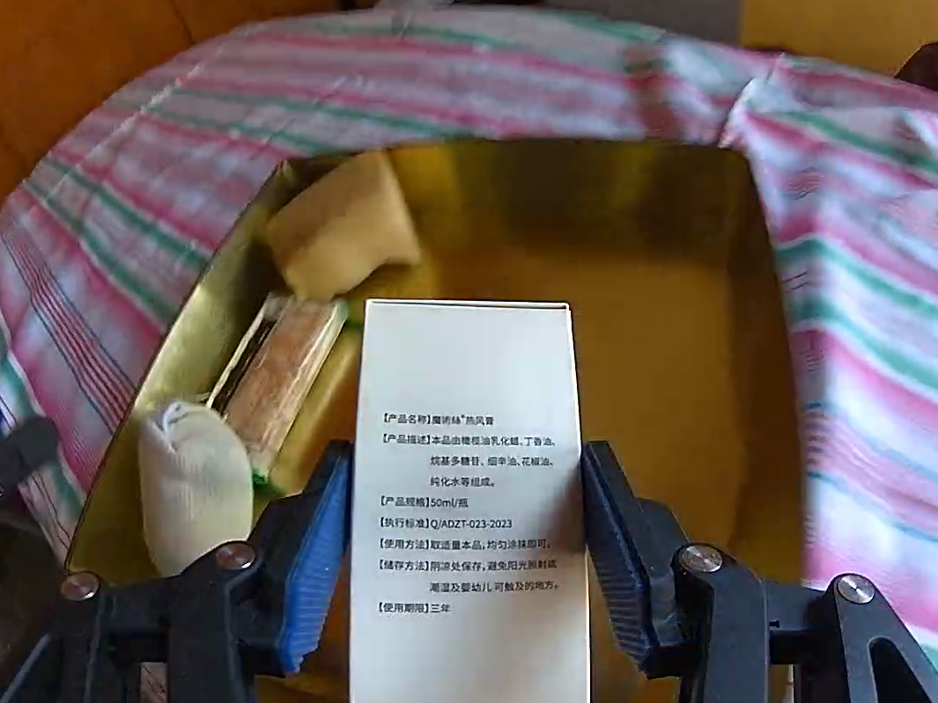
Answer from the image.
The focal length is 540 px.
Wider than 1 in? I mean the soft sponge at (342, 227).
Yes
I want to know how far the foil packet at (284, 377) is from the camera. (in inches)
9.8 in
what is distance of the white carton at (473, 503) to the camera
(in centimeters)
10.7 cm
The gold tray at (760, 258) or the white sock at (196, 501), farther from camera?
The gold tray
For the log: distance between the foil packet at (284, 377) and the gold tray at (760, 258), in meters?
0.227 m
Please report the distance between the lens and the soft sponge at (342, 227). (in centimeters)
27.8 cm
